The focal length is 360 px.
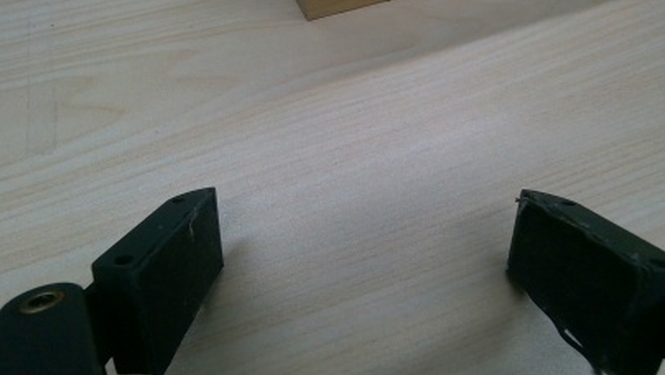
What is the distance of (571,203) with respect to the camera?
0.08m

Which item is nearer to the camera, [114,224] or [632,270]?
[632,270]

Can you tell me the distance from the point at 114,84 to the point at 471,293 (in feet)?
0.47

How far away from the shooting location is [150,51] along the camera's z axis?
143 millimetres

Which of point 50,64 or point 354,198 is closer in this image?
point 354,198

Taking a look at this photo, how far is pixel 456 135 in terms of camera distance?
121mm

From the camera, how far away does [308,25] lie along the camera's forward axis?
0.488 ft

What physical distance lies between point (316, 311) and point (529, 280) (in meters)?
0.05

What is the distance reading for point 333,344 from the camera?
0.09m

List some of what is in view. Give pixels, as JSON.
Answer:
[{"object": "box", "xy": [348, 2]}]

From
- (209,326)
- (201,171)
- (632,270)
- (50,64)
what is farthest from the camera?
(50,64)

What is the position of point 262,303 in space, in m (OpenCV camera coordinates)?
(-0.019, 0.031, 0.096)

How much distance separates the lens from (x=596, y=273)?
6.5cm

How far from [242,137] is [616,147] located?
125mm

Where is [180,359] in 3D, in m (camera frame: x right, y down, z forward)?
(-0.038, 0.043, 0.089)

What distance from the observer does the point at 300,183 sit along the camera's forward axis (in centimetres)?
11.3

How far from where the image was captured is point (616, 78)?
0.436 ft

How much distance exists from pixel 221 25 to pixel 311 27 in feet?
0.12
